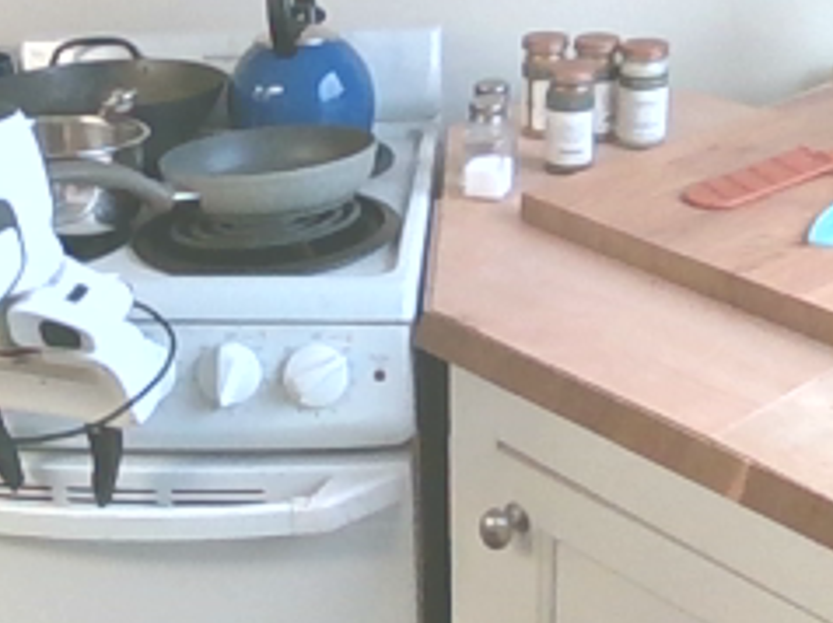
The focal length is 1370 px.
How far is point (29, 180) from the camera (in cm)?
94.9
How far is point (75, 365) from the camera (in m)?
1.01
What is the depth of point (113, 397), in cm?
100.9
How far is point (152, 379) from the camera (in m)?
1.03
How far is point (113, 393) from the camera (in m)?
1.01
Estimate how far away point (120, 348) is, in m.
0.99
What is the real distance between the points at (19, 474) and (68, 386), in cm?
14.7
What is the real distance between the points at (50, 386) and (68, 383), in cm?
1.8
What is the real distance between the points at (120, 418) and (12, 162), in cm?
21.3
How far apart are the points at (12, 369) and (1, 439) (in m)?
0.09
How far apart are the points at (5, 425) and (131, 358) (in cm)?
16.4
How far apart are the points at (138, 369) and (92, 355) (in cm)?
4.1
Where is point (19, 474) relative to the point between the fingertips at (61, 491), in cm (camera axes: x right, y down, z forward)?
-3.6, -1.2, 1.2
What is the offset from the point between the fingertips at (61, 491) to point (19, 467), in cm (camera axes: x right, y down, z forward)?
-3.6, -1.8, 1.1
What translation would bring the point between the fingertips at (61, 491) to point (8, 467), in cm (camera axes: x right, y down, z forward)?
-4.2, -2.1, -0.4
